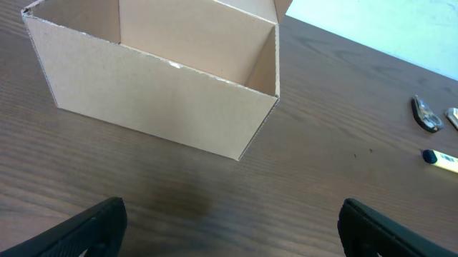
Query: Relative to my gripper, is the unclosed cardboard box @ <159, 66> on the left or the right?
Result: Left
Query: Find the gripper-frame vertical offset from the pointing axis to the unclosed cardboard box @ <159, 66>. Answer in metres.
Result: Up 0.038m
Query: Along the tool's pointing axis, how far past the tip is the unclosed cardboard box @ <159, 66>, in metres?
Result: 0.105m
